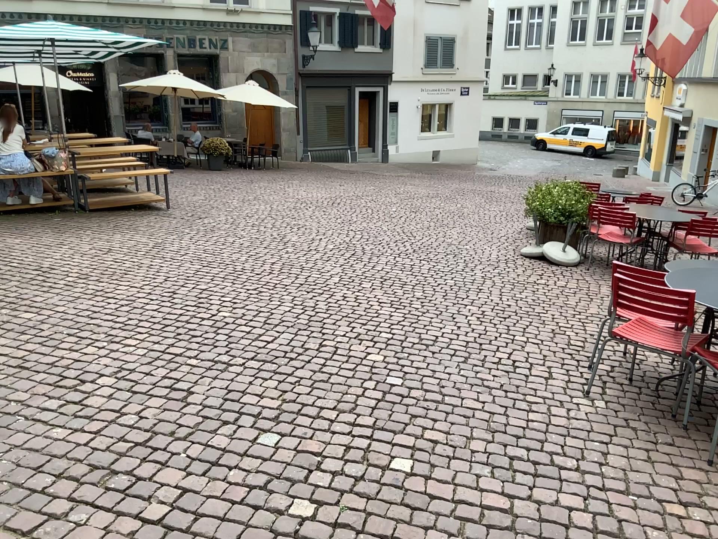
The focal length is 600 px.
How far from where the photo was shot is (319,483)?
2408 mm

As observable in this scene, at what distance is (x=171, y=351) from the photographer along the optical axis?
3580 mm

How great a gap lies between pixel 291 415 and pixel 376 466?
1.85 feet

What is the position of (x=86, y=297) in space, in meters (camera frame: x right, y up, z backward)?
(-1.98, -0.21, -4.43)

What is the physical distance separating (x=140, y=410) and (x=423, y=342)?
1.88m

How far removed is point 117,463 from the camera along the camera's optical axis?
245 cm

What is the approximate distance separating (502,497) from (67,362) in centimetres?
242

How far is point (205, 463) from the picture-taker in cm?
249

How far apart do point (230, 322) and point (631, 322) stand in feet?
8.26

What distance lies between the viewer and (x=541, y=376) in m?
3.57

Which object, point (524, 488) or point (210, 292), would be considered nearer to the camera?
point (524, 488)

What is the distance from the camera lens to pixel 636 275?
3.31 metres

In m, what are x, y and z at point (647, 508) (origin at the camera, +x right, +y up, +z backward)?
(1.18, -0.95, -2.38)

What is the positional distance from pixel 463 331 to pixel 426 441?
1.57 metres

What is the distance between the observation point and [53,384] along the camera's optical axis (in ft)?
10.1

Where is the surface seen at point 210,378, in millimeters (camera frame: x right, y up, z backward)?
(-780, -596, -3258)

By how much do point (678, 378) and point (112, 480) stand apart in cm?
324

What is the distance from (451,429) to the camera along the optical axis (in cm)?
290

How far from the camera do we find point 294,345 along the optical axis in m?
3.81

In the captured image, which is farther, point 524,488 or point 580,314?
point 580,314
